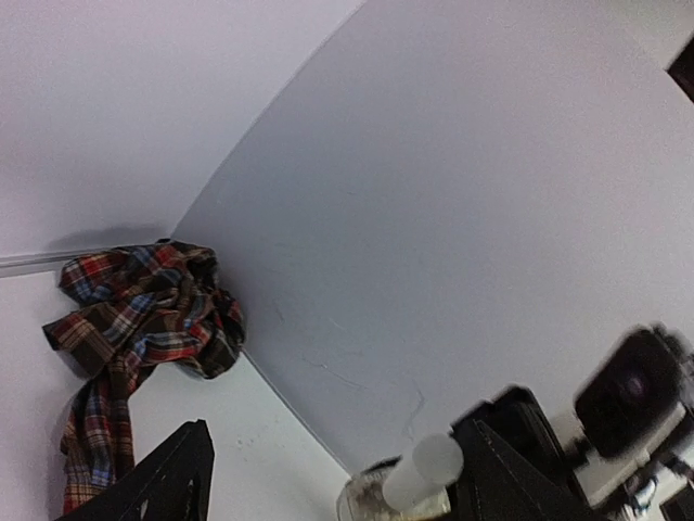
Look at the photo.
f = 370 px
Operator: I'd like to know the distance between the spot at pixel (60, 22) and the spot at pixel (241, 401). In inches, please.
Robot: 25.2 inches
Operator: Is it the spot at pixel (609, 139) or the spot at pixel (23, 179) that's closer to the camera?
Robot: The spot at pixel (23, 179)
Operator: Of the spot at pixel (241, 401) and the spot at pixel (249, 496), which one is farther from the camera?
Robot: The spot at pixel (241, 401)
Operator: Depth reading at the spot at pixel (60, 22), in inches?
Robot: 10.8 inches
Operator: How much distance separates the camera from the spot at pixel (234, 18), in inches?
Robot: 18.1 inches
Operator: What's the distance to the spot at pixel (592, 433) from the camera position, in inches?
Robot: 4.2 inches
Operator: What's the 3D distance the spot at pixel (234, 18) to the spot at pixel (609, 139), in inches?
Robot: 24.3 inches
